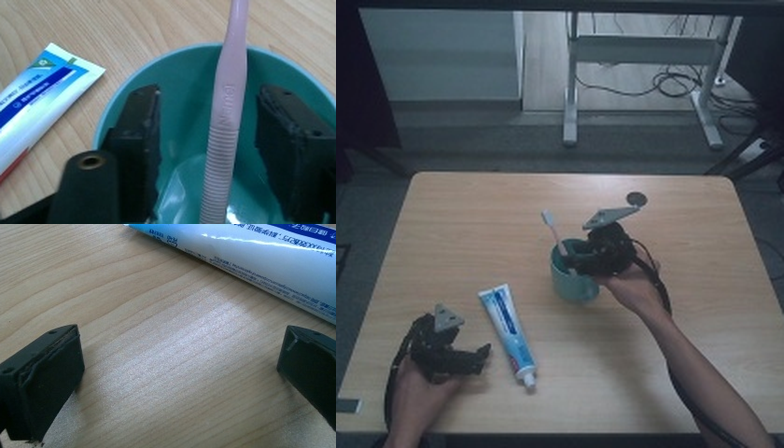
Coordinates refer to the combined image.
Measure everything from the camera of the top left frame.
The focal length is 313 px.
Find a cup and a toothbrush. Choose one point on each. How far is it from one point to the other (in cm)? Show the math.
Cup: pixel (301, 74), depth ≈ 10.2 cm
Toothbrush: pixel (233, 49), depth ≈ 11.5 cm
Gap across the image ≈ 2.3 cm
Depth gap = 11.5 - 10.2 = 1.3 cm
Distance = √(gap across the image² + depth gap²) = √(2.3² + 1.3²) = 2.6 cm
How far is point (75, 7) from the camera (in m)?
0.294
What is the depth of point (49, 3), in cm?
30.1
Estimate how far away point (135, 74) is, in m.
0.110
